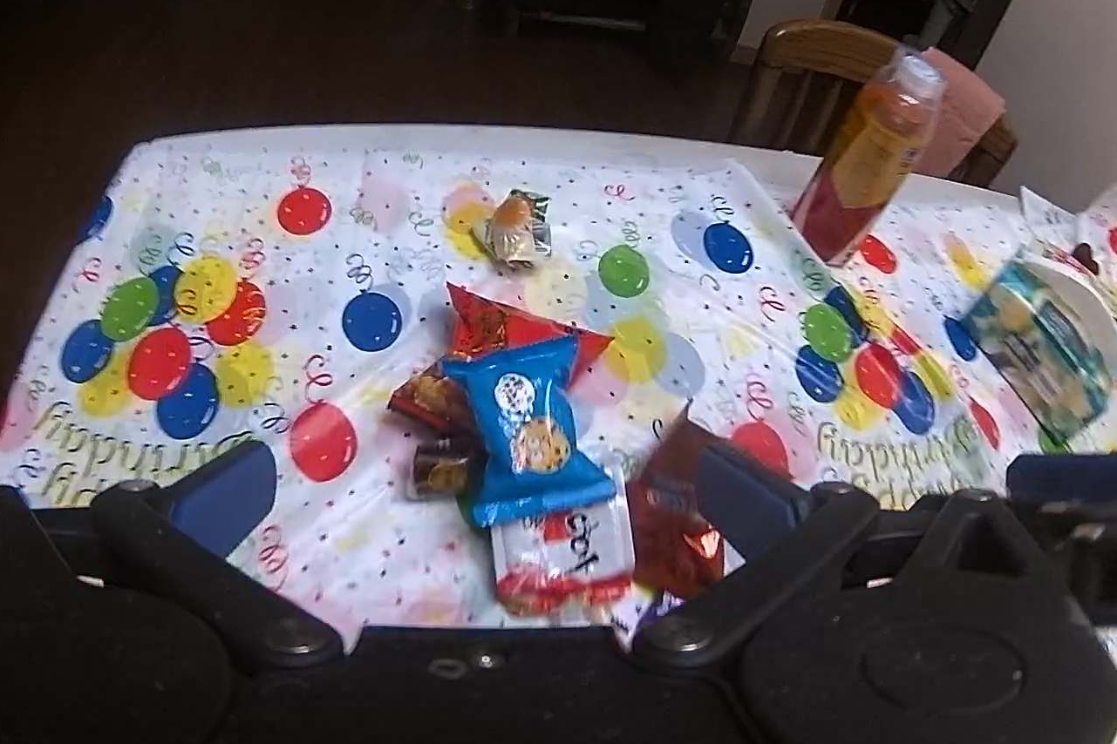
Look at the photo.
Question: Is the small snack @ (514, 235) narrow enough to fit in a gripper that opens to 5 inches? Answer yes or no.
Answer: Yes

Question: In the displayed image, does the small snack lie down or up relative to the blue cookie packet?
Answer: Up

